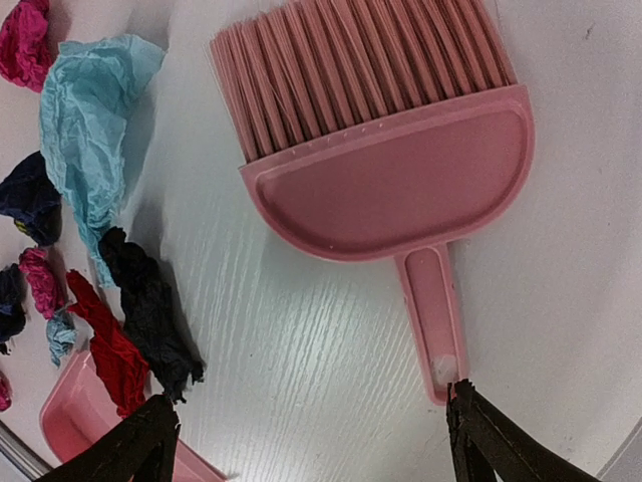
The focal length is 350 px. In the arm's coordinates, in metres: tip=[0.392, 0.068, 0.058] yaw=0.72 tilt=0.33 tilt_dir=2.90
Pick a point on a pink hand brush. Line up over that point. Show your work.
Pink hand brush: pixel (382, 115)
Where the gripper would land: (337, 331)
Offset right in the image ≈ 0.018 m
Offset up in the image ≈ 0.092 m
Image right, in the arm's axes = (cos(yaw), sin(yaw)) = (cos(0.72), sin(0.72)) = (0.752, 0.659)
Image up, in the arm's axes = (-sin(yaw), cos(yaw)) = (-0.659, 0.752)
Move = offset right × image right + offset up × image up = 0.018 × (0.752, 0.659) + 0.092 × (-0.659, 0.752) = (-0.047, 0.081) m
Target = tip + move = (0.392, 0.068) + (-0.047, 0.081) = (0.345, 0.149) m
Distance to move = √((-0.047)² + 0.081²) = 0.094 m
Lined up before moving (within 0.02 m)? 0.094 ≥ 0.02, so no
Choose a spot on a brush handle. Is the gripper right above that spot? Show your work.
Brush handle: pixel (424, 268)
Where the gripper would land: (337, 331)
Offset right in the image ≈ 0.036 m
Offset up in the image ≈ 0.031 m
Image right, in the arm's axes = (cos(yaw), sin(yaw)) = (cos(0.72), sin(0.72)) = (0.752, 0.659)
Image up, in the arm's axes = (-sin(yaw), cos(yaw)) = (-0.659, 0.752)
Move = offset right × image right + offset up × image up = 0.036 × (0.752, 0.659) + 0.031 × (-0.659, 0.752) = (0.007, 0.047) m
Target = tip + move = (0.392, 0.068) + (0.007, 0.047) = (0.399, 0.115) m
Distance to move = √(0.007² + 0.047²) = 0.048 m
Lined up (within 0.02 m)? 0.048 ≥ 0.02, so no
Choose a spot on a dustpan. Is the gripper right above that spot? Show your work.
Dustpan: pixel (78, 411)
Where the gripper would land: (337, 331)
Offset right in the image ≈ -0.210 m
Offset up in the image ≈ -0.106 m
Image right, in the arm's axes = (cos(yaw), sin(yaw)) = (cos(0.72), sin(0.72)) = (0.752, 0.659)
Image up, in the arm's axes = (-sin(yaw), cos(yaw)) = (-0.659, 0.752)
Move = offset right × image right + offset up × image up = -0.210 × (0.752, 0.659) + (-0.106) × (-0.659, 0.752) = (-0.088, -0.218) m
Target = tip + move = (0.392, 0.068) + (-0.088, -0.218) = (0.304, -0.150) m
Distance to move = √((-0.088)² + (-0.218)²) = 0.235 m
Lined up (within 0.02 m)? 0.235 ≥ 0.02, so no
